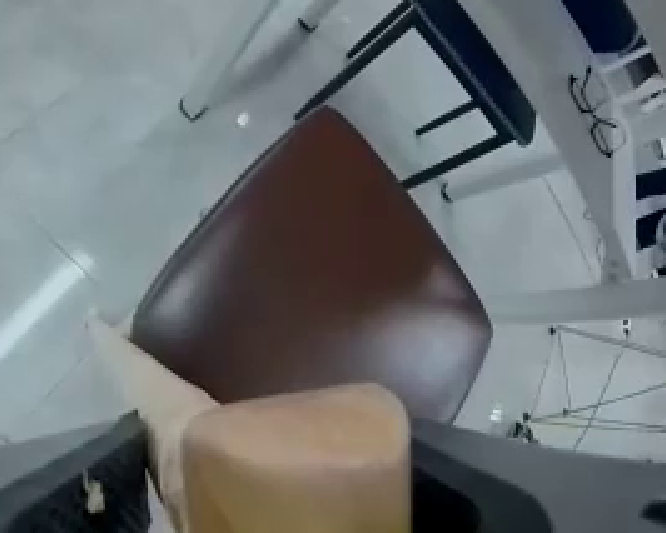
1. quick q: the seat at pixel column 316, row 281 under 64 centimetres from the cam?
yes
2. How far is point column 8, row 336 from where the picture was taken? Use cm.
Relative to the camera, point column 8, row 336 sits at a depth of 49.1 centimetres.
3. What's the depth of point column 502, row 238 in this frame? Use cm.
Point column 502, row 238 lies at roughly 140.4 centimetres from the camera.
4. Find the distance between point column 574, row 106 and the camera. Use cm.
Looking through the camera, point column 574, row 106 is about 50.2 centimetres away.
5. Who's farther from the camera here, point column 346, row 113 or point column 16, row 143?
Out of point column 346, row 113 and point column 16, row 143, the one further from the camera is point column 346, row 113.
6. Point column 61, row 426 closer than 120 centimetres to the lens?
yes
